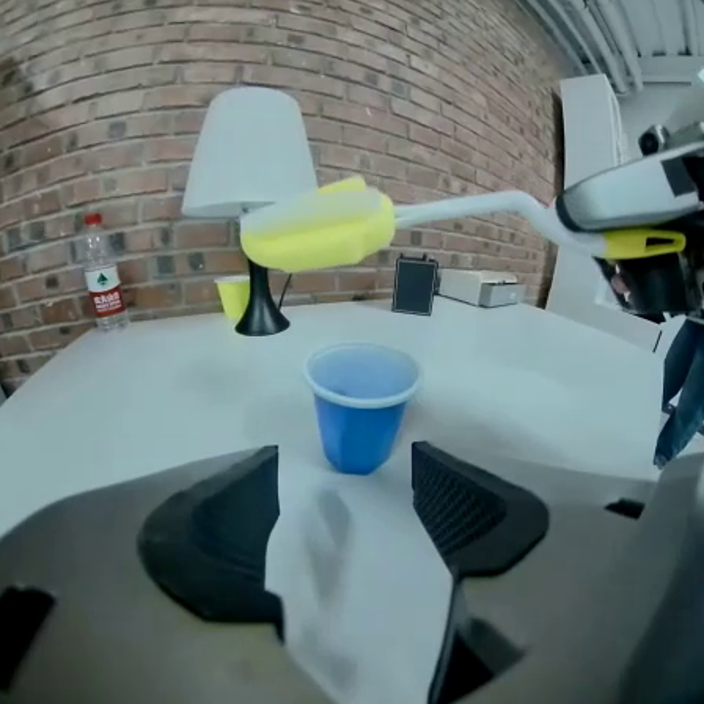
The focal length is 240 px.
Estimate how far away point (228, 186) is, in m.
0.243
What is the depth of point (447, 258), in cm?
72.5
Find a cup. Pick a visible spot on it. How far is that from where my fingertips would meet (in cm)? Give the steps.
Where the fingertips would meet: at (357, 439), depth ≈ 11.0 cm
Cup: at (362, 403), depth ≈ 12.0 cm
Ahead = object depth - fingertip depth = 12.0 - 11.0 = 1.0 cm
Right of the fingertips ≈ 0.3 cm
Down from the fingertips ≈ -1.5 cm
Total distance = √(ahead² + right² + down²) = √(1.0² + 0.3² + (-1.5)²) = 1.8 cm
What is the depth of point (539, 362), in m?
0.313
